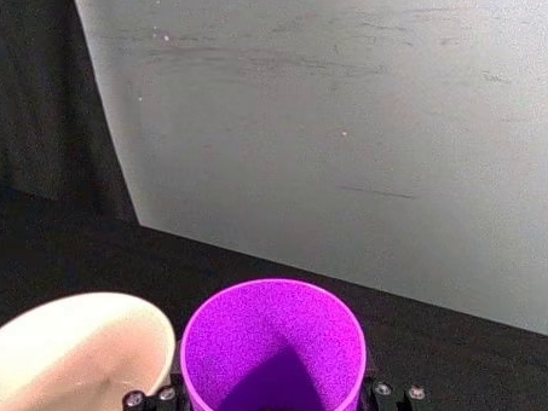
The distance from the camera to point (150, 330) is 33 centimeters.
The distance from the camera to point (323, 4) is 66 centimeters.
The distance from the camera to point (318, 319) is 16 centimeters.
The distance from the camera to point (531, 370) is 37 centimeters.
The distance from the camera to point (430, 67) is 64 centimeters.
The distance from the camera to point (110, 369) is 36 centimeters.
